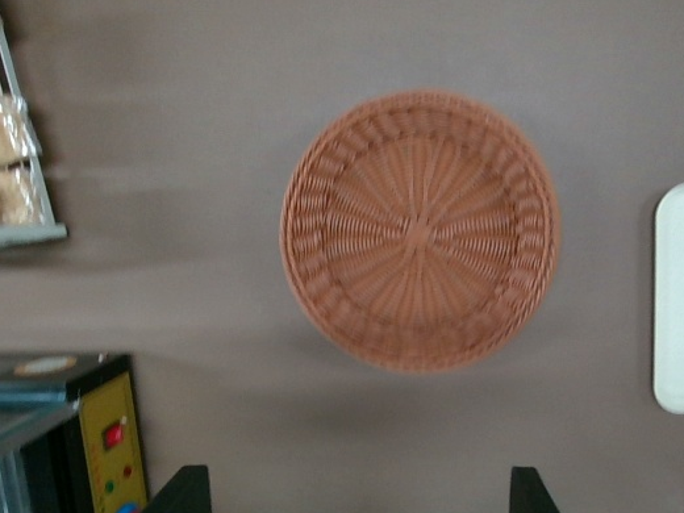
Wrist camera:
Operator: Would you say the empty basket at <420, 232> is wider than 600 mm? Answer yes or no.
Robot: no
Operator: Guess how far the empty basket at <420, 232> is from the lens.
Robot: I'd estimate 0.579 m.
